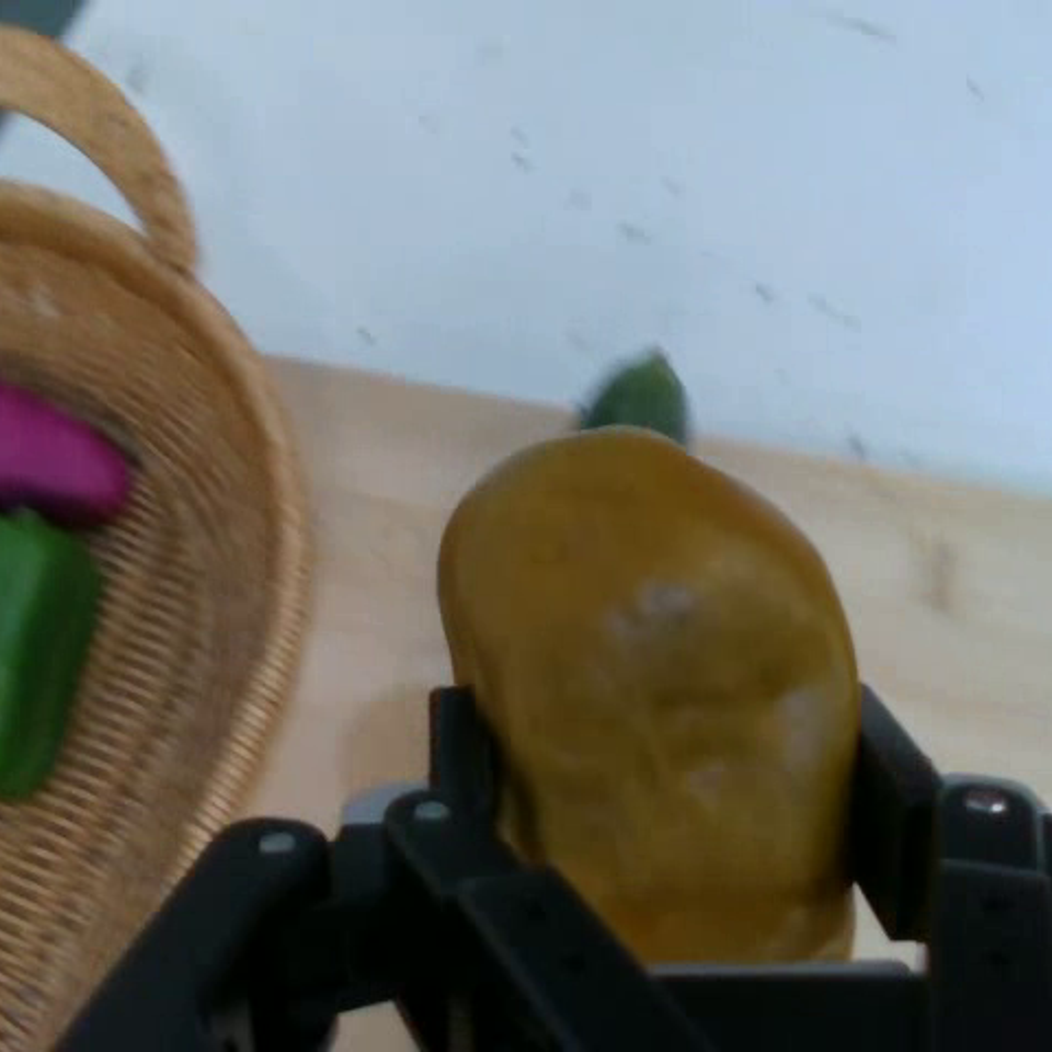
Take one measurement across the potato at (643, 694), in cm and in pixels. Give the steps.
Physical span ~ 4.7 cm
Edges: (476, 697), (859, 691)
Span in pixels = sqrt((859 - 476)**2 + (697 - 691)**2) = 383 px
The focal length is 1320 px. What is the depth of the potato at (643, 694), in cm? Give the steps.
Distance from the camera = focal length * physical span / span in pixels = 1320 * 4.7 / 383 = 16.2 cm
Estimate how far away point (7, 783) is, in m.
0.404
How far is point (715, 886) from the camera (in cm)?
15.6
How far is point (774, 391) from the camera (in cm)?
46.2
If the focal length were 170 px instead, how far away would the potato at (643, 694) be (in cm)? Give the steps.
Distance from the camera = focal length * physical span / span in pixels = 170 * 4.7 / 383 = 2.1 cm
